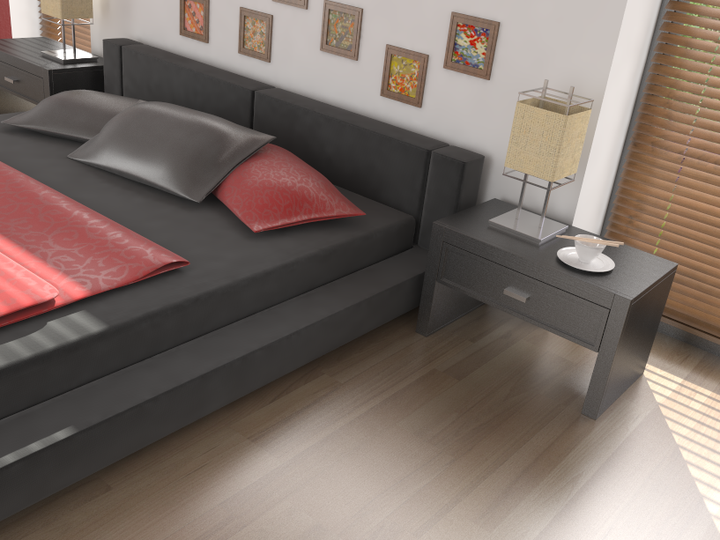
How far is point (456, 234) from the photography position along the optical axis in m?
2.53

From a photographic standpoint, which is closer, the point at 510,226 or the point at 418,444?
the point at 418,444

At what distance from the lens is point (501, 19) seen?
8.91ft

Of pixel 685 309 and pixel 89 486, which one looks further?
pixel 685 309

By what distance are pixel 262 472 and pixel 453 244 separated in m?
0.98

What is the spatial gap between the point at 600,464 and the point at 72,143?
239 cm

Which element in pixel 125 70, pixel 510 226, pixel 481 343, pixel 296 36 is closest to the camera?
pixel 510 226

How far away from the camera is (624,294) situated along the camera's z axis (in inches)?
87.8

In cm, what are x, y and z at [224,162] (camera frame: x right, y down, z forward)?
(-49, -38, 283)

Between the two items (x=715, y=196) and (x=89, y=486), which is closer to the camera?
(x=89, y=486)

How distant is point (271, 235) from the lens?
8.60 feet

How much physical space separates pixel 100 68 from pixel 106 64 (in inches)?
3.9

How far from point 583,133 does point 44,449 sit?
179cm

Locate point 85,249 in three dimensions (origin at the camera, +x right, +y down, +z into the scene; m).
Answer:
(-0.79, -0.06, 2.31)

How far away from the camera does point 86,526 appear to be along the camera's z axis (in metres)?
1.79

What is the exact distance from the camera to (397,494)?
78.3 inches

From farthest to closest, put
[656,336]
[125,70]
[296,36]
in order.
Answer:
[125,70]
[296,36]
[656,336]

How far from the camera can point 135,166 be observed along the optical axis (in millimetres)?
2880

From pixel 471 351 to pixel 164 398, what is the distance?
1.13 metres

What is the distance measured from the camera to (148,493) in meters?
1.91

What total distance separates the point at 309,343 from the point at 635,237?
1.34m

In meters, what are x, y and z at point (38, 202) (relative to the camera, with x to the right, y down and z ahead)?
(-1.03, -0.22, 2.56)

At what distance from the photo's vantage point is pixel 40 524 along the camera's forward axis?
1787 millimetres
